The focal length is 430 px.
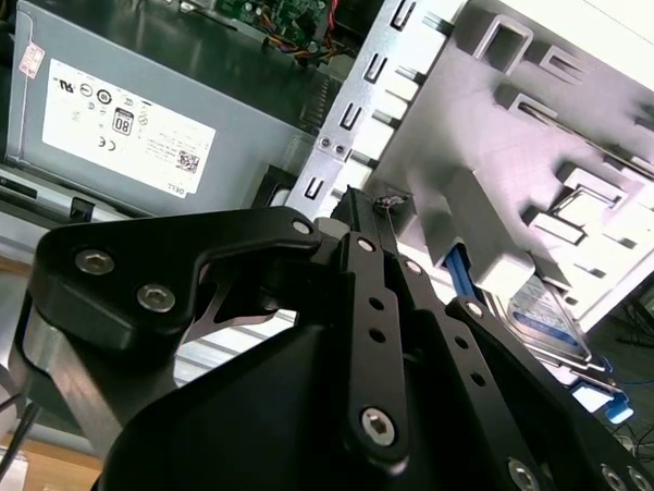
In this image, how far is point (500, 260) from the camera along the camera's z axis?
0.252 meters

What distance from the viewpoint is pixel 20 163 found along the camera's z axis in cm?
21.6

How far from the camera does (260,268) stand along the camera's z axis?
0.109m

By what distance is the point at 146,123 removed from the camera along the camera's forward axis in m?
0.204

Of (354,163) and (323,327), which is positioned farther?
(354,163)

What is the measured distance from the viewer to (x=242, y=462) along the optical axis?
57mm

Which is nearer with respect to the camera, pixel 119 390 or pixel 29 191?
pixel 119 390

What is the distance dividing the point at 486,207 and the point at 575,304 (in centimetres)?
22.3

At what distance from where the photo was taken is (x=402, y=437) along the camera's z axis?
6.4 cm

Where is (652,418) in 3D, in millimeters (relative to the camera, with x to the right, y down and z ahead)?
(1340, 712, 1755)

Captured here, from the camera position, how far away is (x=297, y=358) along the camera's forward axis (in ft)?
0.262

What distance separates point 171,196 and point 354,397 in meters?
0.186

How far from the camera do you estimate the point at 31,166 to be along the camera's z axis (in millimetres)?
217

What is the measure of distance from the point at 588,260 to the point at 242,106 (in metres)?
0.380

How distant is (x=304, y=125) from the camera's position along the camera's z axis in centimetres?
20.9

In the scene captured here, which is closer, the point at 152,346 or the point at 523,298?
the point at 152,346

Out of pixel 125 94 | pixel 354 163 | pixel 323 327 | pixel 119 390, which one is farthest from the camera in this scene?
pixel 354 163

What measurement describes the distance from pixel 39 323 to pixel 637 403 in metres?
2.173

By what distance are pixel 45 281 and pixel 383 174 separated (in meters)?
0.328

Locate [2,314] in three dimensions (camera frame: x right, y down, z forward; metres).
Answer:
(-0.318, 0.067, 0.419)

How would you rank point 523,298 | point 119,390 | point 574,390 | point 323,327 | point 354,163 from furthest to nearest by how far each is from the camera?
point 354,163, point 523,298, point 574,390, point 323,327, point 119,390

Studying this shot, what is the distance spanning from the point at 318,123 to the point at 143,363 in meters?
0.172

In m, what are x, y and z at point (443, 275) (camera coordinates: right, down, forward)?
(0.119, 0.031, 0.438)
